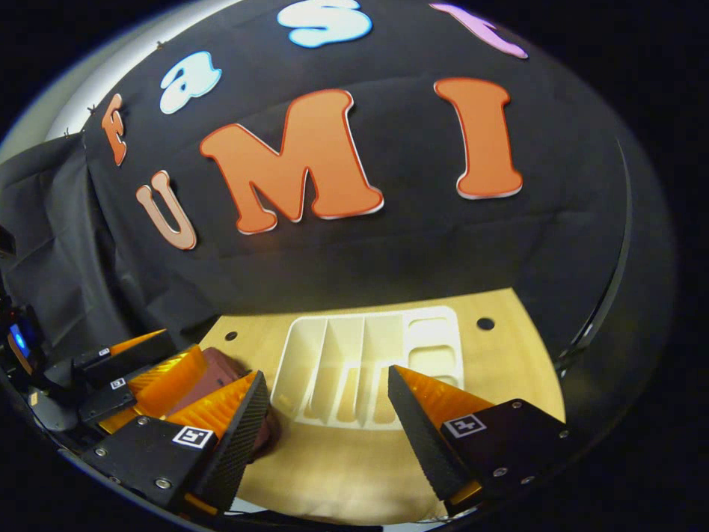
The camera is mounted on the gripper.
What's the range from the camera to the surface at (281, 298)? Reply in plain English. -> From the look of it, the surface at (281, 298) is 70.4 centimetres from the camera.
Range to the surface at (488, 167)? Reply in plain English. -> Measured from the camera, the surface at (488, 167) is 36.9 centimetres away.
depth from camera for the surface at (486, 192)
Reply in plain English. -> Relative to the camera, the surface at (486, 192) sits at a depth of 40.6 centimetres.
Is the gap between the camera and the surface at (303, 412) smaller than 30 centimetres? (yes/no) -> No.
State how much farther from the camera the surface at (182, 140) is than the surface at (302, 102). Reply in plain English. -> The depth of the surface at (182, 140) exceeds that of the surface at (302, 102) by 5.8 centimetres.
What depth would a depth sensor at the camera report for the surface at (132, 151)? Reply in plain English. -> The range from the camera to the surface at (132, 151) is 39.5 centimetres.
Q: distance between the surface at (303, 412) and the surface at (182, 140)? Reply in plain English. -> The surface at (303, 412) and the surface at (182, 140) sit about 77.3 centimetres from each other.
